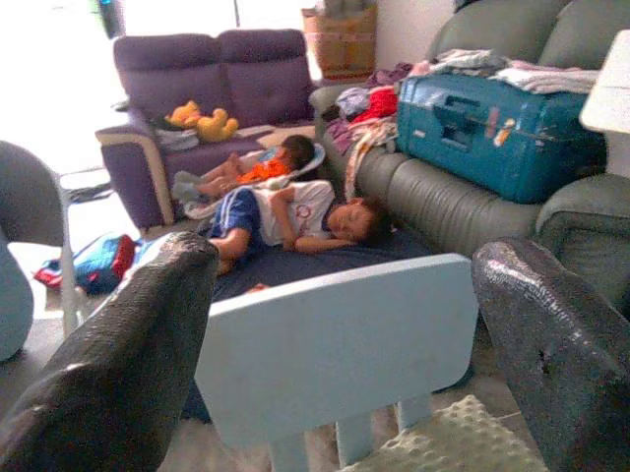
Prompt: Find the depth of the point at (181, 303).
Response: ~7.7 cm

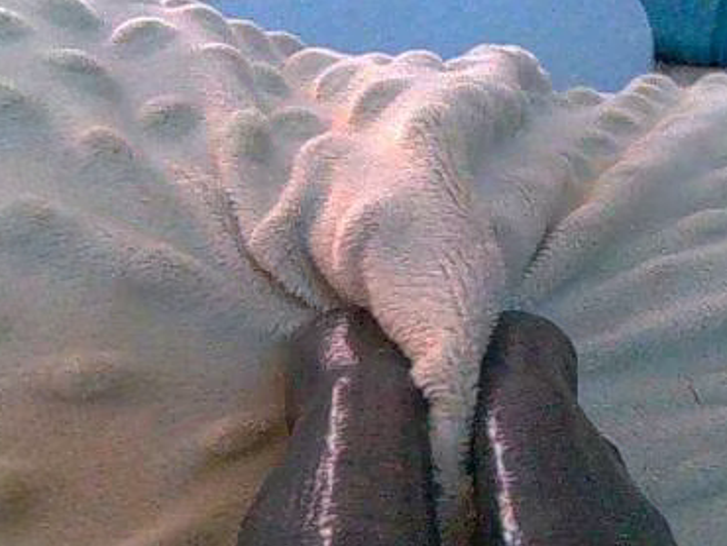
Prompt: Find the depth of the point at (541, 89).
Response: ~16.7 cm

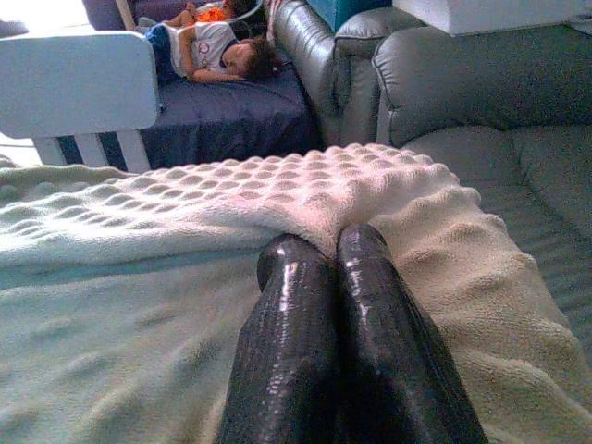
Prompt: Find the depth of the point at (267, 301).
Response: ~6.8 cm

